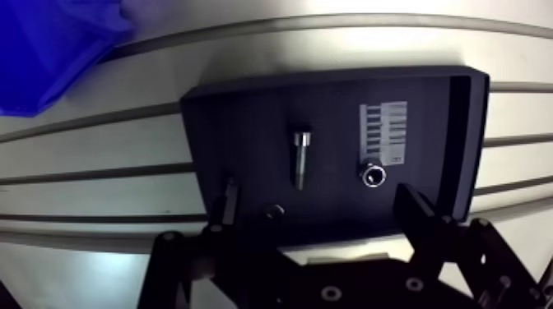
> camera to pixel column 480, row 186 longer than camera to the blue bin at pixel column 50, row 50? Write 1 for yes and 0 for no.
1
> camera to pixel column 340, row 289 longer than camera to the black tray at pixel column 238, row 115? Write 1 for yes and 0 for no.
0
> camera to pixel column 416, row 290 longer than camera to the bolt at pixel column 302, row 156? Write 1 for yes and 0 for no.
0
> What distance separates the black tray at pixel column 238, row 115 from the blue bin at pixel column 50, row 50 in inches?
about 6.7 inches
